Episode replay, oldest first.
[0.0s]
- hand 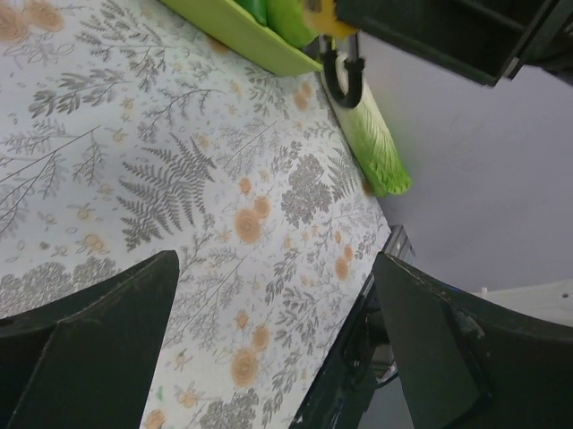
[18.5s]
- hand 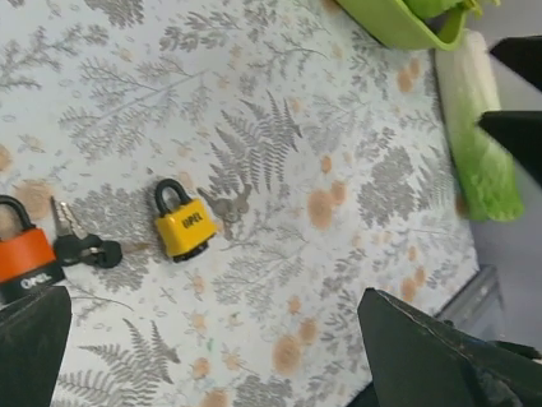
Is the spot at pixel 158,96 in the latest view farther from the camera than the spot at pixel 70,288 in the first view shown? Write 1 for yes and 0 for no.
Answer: 1
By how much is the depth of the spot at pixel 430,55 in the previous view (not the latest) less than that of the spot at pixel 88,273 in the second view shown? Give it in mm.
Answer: 226 mm.
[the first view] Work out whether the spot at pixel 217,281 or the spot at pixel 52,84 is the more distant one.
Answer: The spot at pixel 217,281.
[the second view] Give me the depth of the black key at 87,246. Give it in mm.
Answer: ~371 mm.
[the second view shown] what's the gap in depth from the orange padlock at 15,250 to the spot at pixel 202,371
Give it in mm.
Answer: ~129 mm.
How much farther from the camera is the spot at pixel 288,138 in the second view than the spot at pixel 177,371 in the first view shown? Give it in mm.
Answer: 218 mm.
